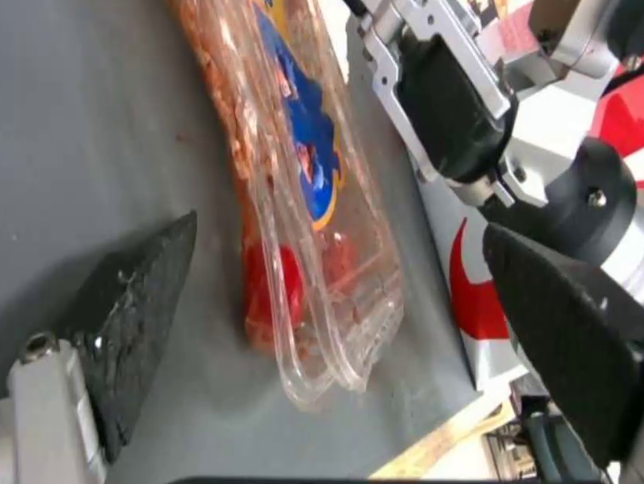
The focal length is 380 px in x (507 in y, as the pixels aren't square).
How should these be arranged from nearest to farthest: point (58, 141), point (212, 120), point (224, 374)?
point (58, 141)
point (224, 374)
point (212, 120)

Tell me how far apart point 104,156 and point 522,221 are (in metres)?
0.172

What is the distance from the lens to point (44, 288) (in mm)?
81

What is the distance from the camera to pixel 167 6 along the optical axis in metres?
0.144

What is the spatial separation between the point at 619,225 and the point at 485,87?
8.0 centimetres

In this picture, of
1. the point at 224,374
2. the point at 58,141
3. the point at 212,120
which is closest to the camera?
the point at 58,141

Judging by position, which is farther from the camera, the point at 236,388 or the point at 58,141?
the point at 236,388

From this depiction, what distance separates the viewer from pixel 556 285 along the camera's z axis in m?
0.094

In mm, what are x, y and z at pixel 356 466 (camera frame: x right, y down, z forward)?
(15, 73, 163)

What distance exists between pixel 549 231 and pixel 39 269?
191 millimetres

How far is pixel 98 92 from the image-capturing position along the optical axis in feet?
0.348

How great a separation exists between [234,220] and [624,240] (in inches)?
6.62

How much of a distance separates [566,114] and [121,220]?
16.4 centimetres

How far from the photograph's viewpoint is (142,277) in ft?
0.290

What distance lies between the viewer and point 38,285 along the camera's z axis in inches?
3.16

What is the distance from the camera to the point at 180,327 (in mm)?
111

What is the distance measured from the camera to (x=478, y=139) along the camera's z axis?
0.153 m

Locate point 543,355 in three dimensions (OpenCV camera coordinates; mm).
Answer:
(57, 22, 98)

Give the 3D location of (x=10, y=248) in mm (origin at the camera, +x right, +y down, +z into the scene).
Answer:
(-67, 1, 77)

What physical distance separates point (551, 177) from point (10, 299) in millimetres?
188

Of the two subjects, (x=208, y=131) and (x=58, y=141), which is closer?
(x=58, y=141)

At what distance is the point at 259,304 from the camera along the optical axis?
5.12 inches

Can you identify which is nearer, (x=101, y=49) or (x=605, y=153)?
(x=101, y=49)
